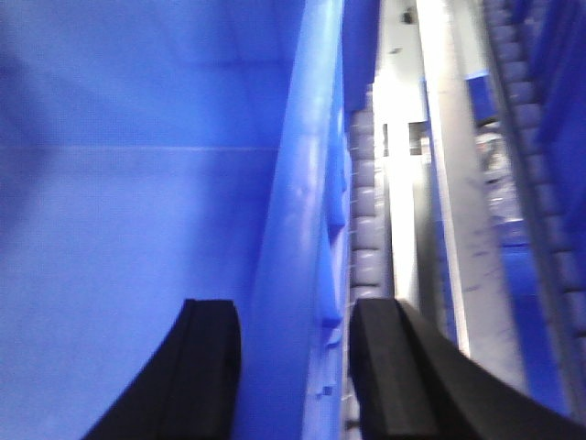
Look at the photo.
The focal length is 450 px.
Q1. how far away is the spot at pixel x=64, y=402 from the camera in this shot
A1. approx. 26.2 cm

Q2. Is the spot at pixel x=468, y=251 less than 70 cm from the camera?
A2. yes

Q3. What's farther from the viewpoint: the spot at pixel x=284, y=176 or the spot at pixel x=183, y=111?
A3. the spot at pixel x=183, y=111

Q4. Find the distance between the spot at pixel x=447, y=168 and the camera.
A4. approx. 41.0 cm

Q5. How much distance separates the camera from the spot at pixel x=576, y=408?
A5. approx. 30.1 cm

